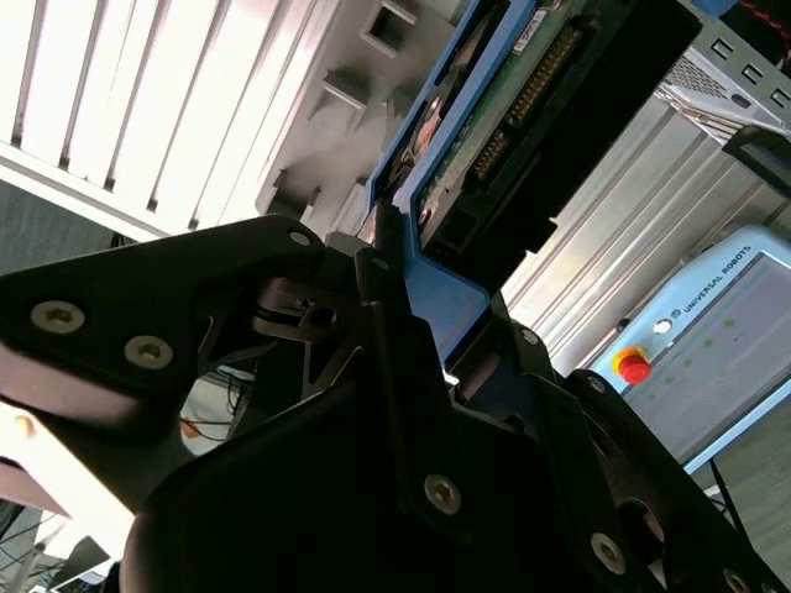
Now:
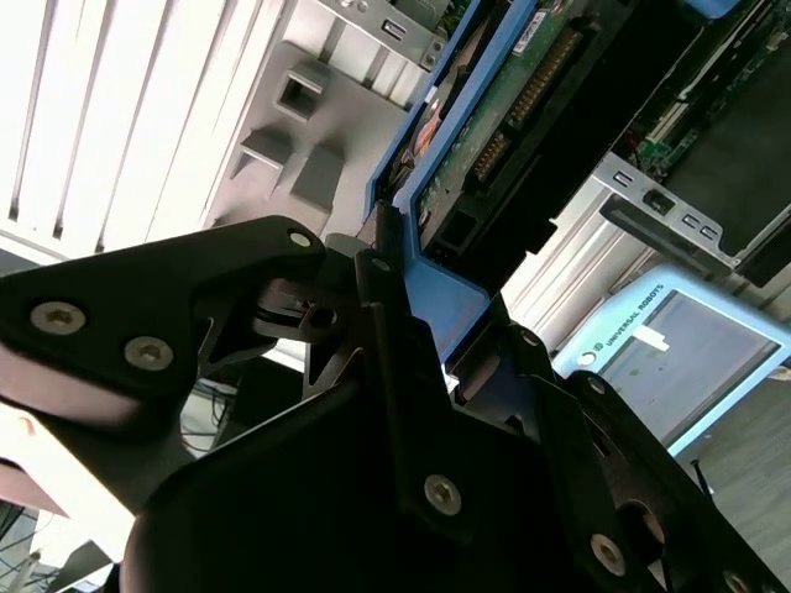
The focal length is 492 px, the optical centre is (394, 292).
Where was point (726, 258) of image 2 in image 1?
out of view
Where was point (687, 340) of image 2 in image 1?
[768, 308]
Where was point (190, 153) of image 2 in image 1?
[259, 96]
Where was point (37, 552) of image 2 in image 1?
[42, 543]
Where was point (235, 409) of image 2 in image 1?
[253, 395]
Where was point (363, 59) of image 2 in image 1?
out of view
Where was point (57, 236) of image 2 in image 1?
[109, 188]
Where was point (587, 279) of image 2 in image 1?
[665, 243]
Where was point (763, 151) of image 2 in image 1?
out of view
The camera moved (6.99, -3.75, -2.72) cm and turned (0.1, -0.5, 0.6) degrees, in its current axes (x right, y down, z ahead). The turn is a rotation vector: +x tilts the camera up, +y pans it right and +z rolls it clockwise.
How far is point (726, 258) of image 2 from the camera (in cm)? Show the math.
Same point in image 1: out of view, so can't triangulate
Depth ≈ 30.3 cm
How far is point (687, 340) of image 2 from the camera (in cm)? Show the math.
Same point in image 1: (768, 308)
Lens distortion: small
Corrected for the turn = (768, 308) rotated by (-0.1, 0.5, -0.6) degrees = (775, 305)
Shift in x = 775 - 687 = 88 px
Pixels from centre = 775 - 394 = 381 px
Depth = (focal length · move right - pixels from centre · move ahead) / shift = (492 · 6.99 - 381 · (-2.72)) / 88 = (3439.08 - (-1036.32)) / 88 = 4475.4 / 88 = 50.9 cm
